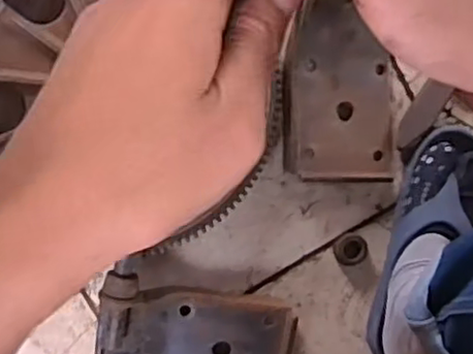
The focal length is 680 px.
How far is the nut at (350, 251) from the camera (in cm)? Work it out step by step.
Opposite edges: (332, 249), (368, 249)
Real size ≈ 3.9 cm
Apparent size = 368 − 332 = 36 px
Depth = focal length × real size ÷ apparent size = 680 × 3.9 ÷ 36 = 73.7 cm
